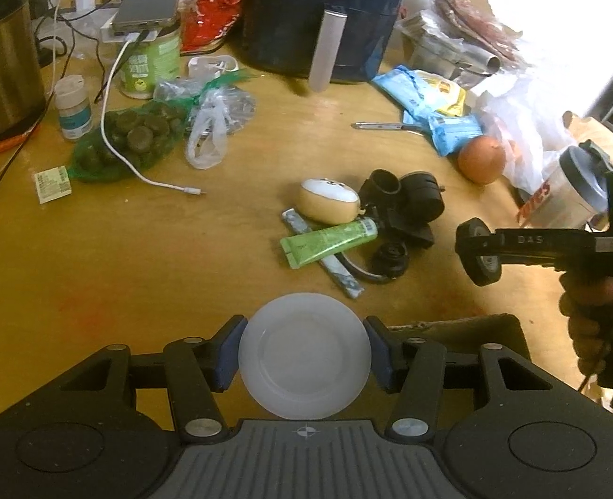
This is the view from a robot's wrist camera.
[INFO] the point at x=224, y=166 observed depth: 41.3 centimetres
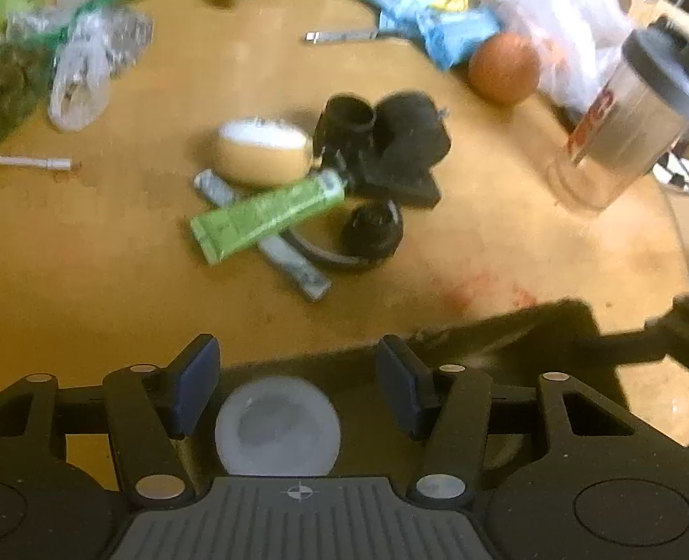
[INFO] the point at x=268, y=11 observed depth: 45.5 centimetres
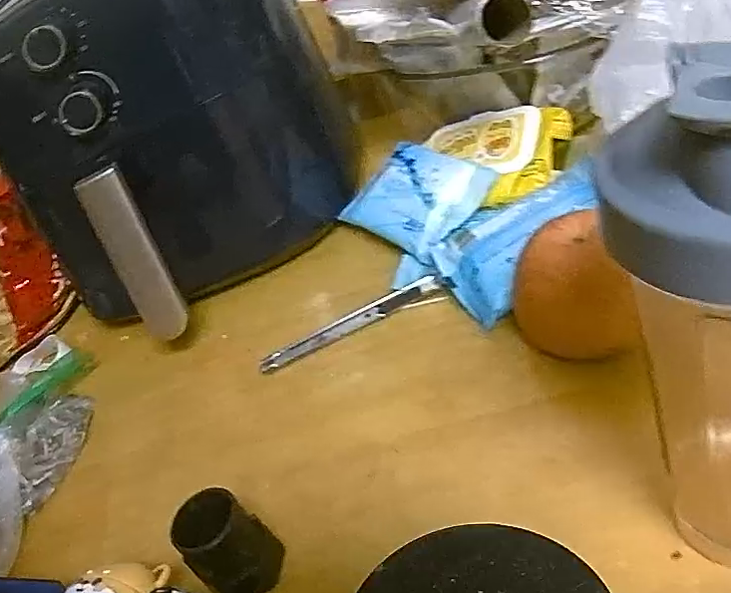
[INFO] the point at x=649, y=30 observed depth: 37.6 centimetres
